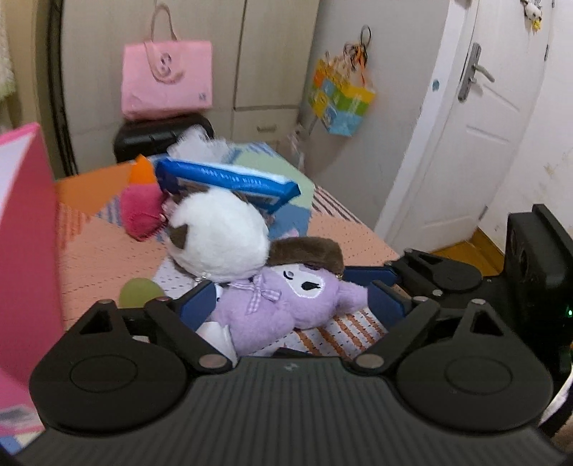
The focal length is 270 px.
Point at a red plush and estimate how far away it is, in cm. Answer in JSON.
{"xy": [141, 212], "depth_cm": 22.7}
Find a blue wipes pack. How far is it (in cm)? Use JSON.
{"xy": [229, 179], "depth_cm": 21.5}
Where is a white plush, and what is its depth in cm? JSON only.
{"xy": [218, 233], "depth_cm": 18.6}
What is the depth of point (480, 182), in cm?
107.7
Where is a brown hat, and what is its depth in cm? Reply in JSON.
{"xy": [304, 251], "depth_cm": 20.1}
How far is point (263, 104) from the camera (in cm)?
111.9
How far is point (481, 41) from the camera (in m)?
0.56
